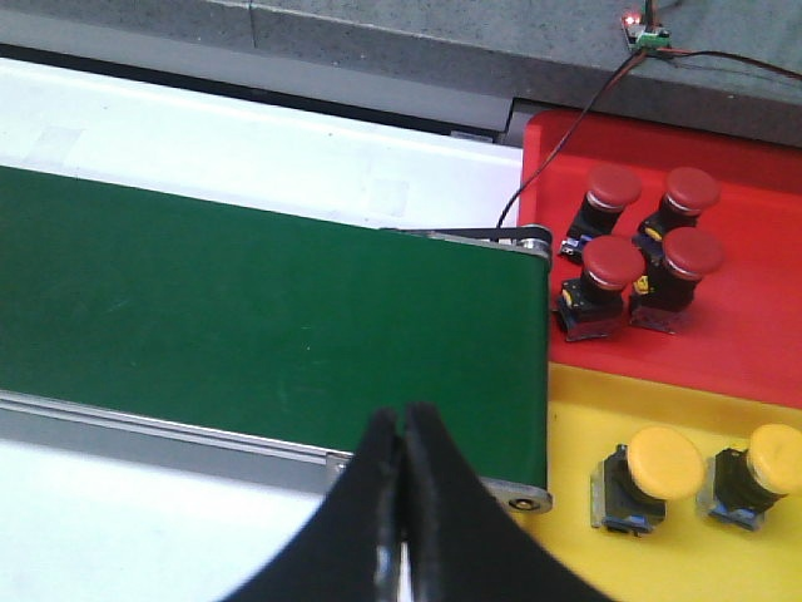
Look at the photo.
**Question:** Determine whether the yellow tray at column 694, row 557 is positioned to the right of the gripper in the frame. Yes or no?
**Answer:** yes

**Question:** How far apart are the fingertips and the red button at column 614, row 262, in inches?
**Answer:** Approximately 11.7 inches.

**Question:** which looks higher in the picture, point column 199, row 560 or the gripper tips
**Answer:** The gripper tips are higher in the picture.

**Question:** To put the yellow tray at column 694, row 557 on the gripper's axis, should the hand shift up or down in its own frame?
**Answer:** It's down.

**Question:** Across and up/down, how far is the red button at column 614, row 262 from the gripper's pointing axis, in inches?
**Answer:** It's 5.0 inches right and 1.9 inches down.

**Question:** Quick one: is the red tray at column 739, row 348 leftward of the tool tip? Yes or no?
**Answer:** no

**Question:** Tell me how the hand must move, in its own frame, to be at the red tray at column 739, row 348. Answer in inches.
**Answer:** The gripper should go 9.3 inches right, 4.9 inches down and 11.8 inches forward.

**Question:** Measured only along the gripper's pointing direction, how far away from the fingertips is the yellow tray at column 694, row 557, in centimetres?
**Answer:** The yellow tray at column 694, row 557 is 17.9 centimetres ahead.

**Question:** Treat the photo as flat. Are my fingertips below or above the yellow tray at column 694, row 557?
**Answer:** In the photo, the fingertips are above the yellow tray at column 694, row 557.

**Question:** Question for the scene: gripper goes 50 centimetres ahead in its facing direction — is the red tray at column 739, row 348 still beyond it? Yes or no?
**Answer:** no

